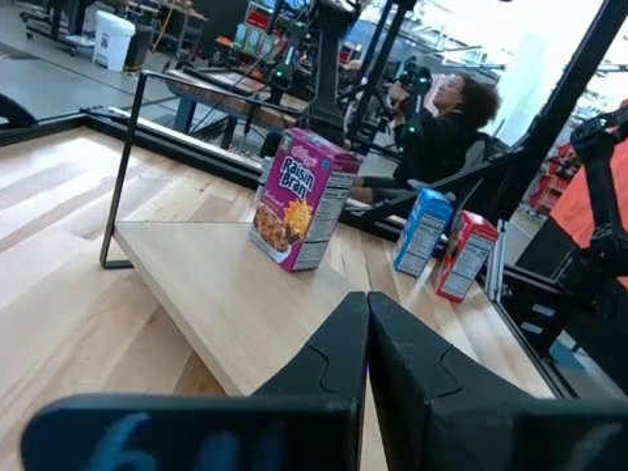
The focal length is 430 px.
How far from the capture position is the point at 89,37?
5.35m

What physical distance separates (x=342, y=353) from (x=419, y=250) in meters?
0.61

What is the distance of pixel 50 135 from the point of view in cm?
63.8

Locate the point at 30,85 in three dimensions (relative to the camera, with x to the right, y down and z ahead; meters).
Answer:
(-2.305, -1.221, 3.530)

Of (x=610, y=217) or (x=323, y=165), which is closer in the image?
(x=323, y=165)

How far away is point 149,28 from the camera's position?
5.15 m

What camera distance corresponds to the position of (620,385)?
2.63m

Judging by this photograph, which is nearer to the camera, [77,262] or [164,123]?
[77,262]

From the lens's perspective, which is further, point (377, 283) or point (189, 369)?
point (377, 283)

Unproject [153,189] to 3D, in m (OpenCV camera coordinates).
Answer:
(-0.225, -0.065, 0.606)

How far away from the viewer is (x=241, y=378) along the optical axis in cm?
27.3

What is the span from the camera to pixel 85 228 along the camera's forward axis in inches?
17.61

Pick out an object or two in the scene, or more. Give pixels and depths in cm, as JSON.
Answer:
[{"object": "table", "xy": [206, 281], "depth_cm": 35.7}]

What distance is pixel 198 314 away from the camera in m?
0.32

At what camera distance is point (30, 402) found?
0.839ft

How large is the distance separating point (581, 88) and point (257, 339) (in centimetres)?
68.5

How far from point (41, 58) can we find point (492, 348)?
17.669 ft

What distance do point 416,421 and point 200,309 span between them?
0.909 feet
